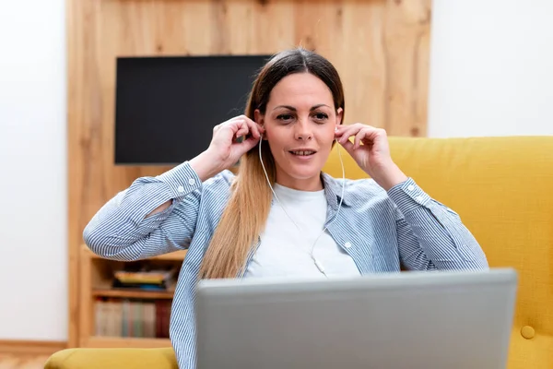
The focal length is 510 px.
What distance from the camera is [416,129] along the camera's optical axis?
2414mm

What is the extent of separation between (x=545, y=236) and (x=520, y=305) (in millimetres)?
171

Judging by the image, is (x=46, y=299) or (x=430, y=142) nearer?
(x=430, y=142)

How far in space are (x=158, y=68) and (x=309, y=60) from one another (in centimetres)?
130

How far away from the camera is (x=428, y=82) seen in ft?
7.85

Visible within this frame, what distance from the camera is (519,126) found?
2.37 metres

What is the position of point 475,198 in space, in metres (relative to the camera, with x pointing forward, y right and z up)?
(1.25, 0.49, -0.04)

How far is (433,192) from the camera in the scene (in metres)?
1.30

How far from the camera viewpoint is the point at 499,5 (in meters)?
2.37

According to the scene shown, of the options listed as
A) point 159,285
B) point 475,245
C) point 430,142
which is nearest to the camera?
point 475,245

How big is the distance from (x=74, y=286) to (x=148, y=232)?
157cm

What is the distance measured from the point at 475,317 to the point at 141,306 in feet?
6.74

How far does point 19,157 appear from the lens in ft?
8.50

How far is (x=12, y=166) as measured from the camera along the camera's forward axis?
2.59m

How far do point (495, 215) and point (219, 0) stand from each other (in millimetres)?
1751

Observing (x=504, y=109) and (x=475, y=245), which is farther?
(x=504, y=109)

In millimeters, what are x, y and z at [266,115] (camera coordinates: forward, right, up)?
(1245, -24, 167)

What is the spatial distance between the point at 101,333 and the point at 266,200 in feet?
5.02

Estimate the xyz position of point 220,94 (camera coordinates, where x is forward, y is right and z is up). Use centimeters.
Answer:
(233, -25, 41)

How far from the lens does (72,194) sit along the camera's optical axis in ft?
8.36

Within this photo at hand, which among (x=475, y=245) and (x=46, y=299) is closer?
(x=475, y=245)

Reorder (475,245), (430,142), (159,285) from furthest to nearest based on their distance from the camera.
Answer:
(159,285)
(430,142)
(475,245)

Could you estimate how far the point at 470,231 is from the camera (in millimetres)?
1247
